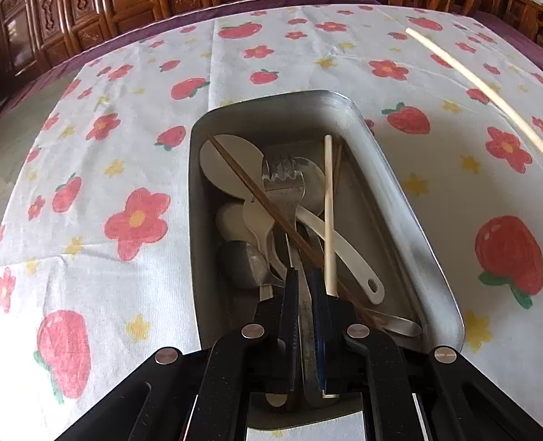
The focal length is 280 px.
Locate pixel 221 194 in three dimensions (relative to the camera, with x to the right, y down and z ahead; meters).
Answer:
(-0.038, -0.019, 0.207)

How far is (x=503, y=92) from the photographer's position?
0.895ft

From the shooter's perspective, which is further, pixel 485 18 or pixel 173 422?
pixel 485 18

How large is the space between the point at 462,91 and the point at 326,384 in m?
0.38

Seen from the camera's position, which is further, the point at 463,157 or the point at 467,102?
the point at 467,102

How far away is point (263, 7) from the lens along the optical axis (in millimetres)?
771

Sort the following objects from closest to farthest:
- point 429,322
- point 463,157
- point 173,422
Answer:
point 173,422
point 429,322
point 463,157

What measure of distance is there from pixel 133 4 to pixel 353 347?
136.4 centimetres

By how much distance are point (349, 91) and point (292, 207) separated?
188 millimetres

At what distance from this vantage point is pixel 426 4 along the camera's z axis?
0.57m

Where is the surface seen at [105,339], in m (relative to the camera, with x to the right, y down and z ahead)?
(-0.128, 0.091, 0.172)

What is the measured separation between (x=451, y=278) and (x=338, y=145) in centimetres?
14.3

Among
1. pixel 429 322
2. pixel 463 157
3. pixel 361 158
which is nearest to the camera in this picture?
pixel 429 322

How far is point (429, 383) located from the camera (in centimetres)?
5.9

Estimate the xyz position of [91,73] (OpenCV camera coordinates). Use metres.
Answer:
(-0.384, -0.290, 0.431)

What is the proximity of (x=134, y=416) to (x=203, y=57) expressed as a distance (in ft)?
1.44

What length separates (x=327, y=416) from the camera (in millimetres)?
95

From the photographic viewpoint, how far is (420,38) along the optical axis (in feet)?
1.18

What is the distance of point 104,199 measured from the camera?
0.24 meters

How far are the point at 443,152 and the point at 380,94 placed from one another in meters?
0.10

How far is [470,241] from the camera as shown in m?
0.18

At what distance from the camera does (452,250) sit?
0.18 metres
